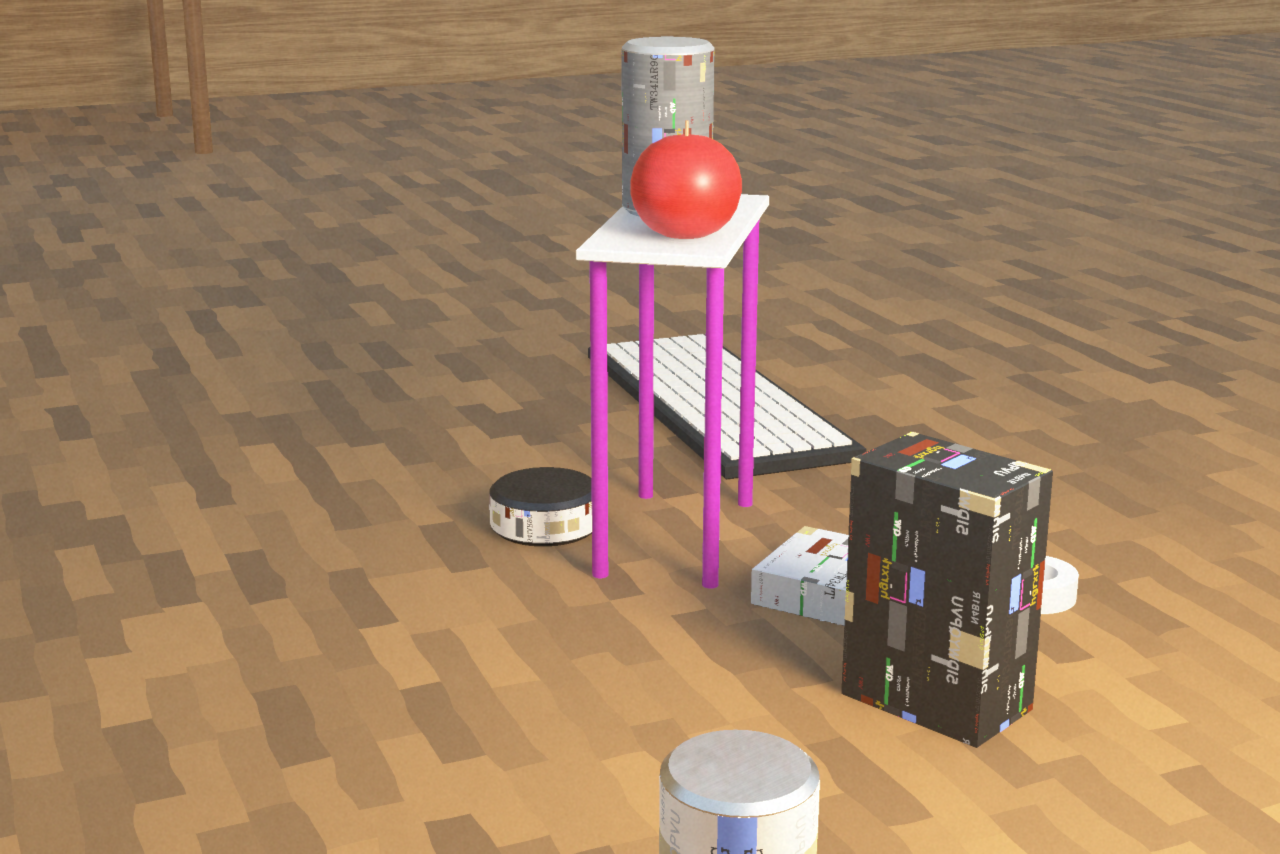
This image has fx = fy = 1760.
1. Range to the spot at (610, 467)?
About 1487mm.
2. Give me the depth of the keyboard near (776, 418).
About 1557mm.
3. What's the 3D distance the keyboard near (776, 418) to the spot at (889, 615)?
About 507mm.
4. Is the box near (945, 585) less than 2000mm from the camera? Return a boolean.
True
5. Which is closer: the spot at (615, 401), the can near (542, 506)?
The can near (542, 506).
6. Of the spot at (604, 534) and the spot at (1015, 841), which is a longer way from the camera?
The spot at (604, 534).
